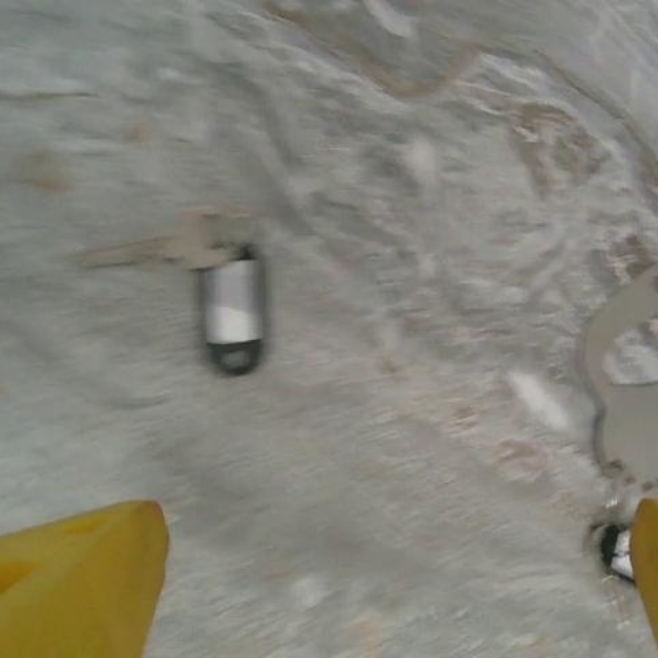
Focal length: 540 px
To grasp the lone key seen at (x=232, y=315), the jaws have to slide left.
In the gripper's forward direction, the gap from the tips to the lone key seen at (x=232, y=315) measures 10.4 cm.
